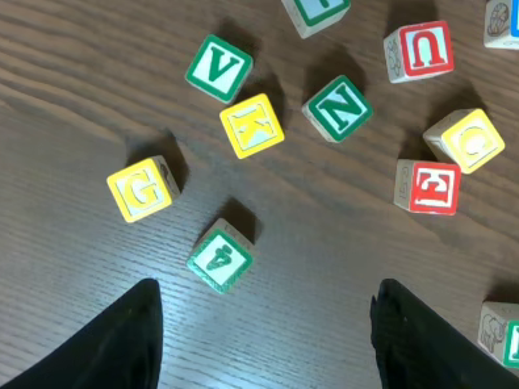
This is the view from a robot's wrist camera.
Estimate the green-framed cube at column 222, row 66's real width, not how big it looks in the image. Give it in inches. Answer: 1.2 inches
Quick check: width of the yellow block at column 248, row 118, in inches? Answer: 1.1 inches
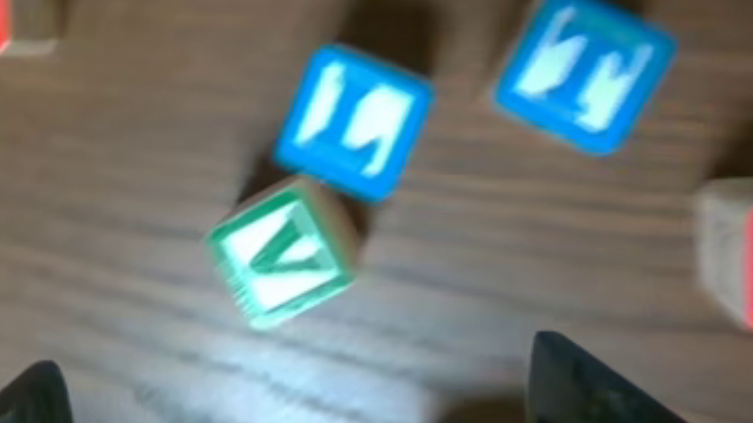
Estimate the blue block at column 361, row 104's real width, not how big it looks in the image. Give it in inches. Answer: 1.2 inches
